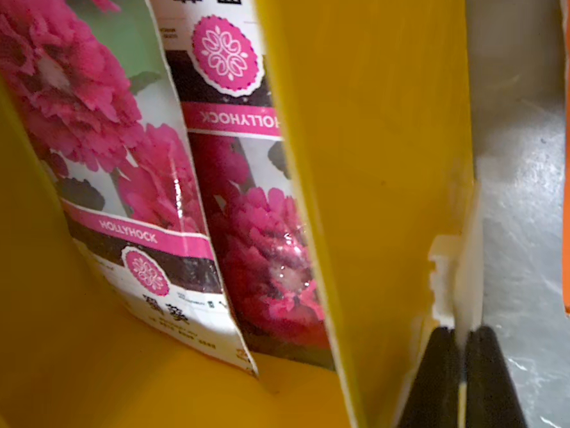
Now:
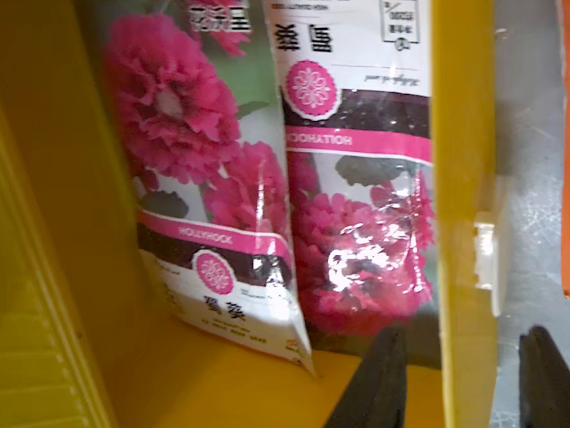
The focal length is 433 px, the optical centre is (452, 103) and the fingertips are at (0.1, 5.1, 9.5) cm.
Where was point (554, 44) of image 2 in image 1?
out of view
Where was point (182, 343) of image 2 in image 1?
[129, 342]
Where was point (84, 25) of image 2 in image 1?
out of view
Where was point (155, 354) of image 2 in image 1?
[97, 355]
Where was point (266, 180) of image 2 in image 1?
[179, 171]
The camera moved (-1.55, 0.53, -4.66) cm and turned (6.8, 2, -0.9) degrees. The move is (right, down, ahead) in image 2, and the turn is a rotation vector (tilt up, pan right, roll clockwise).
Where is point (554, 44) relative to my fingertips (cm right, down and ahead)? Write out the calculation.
Same point in image 1: out of view, so can't triangulate
Estimated depth: about 15.5 cm
Right of the camera = (x - centre x) * depth / focal length = (554 - 452) * 15.5 / 433 = 3.7 cm
Down from the camera = (y - centre y) * depth / focal length = (44 - 103) * 15.5 / 433 = -2.1 cm
From the fingertips = (right, down, depth) - fingertips = (3.7, -2.1, 15.5) - (0.1, 5.1, 9.5) = (3.6, -7.2, 6.0) cm
Between the fingers? no
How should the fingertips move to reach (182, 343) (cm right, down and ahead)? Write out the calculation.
Same point in image 1: (129, 342)
Lens distortion: small
Corrected for the turn = (129, 342) rotated by (-6.8, -2, 0.9) degrees = (73, 417)
Shift in x = 73 - 182 = -109 px
Pixels from centre = 73 - 452 = -379 px
Depth = (focal length * move right - pixels from centre * move ahead) / shift = (433 * (-1.55) - (-379) * (-4.66)) / (-109) = (-671.15 - 1766.14) / (-109) = -2437.29 / (-109) = 22.4 cm
Right of the camera: about -14.1 cm
Down from the camera: about 11.6 cm
From the fingertips = (right, down, depth) - fingertips = (-14.1, 11.6, 22.4) - (0.1, 5.1, 9.5) = (-14.2, 6.5, 12.9) cm
Between the fingers? no
